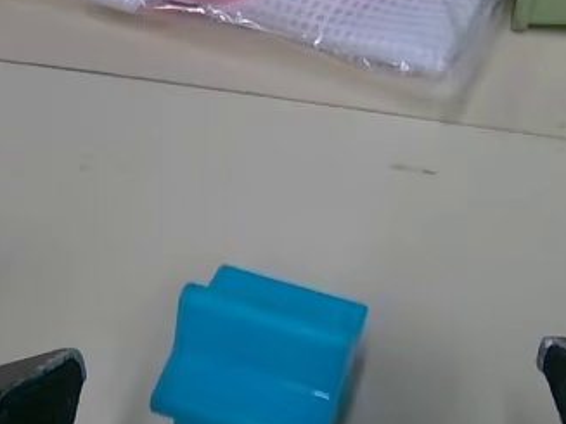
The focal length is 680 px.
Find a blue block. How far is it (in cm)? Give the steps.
Location: (255, 379)
Endpoints: (174, 343), (346, 392)
Size in pixels = sqrt((346 - 174)**2 + (392 - 343)**2) = 179 px
Physical size ~ 3.1 cm
Depth = focal length * physical size / size in pixels = 680 * 3.1 / 179 = 11.8 cm
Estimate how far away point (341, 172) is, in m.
0.180
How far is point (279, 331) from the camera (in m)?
0.116
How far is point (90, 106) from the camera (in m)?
0.207
